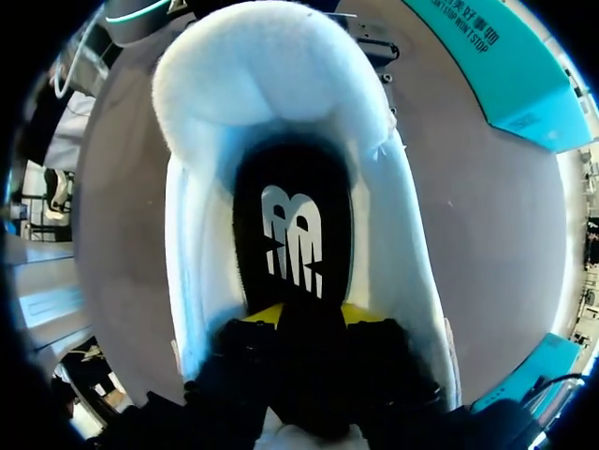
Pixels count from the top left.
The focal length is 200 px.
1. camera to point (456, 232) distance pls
5.3 in.
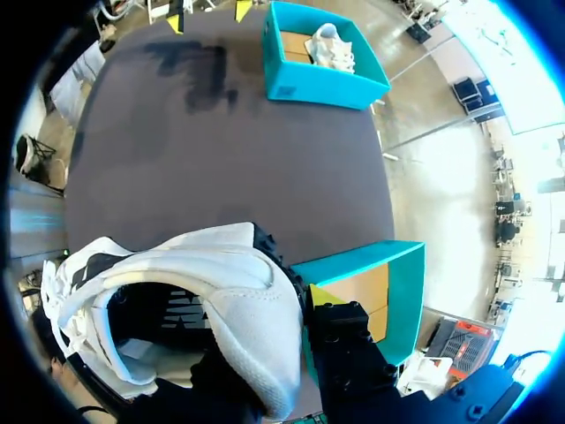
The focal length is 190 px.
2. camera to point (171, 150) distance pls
12.9 in.
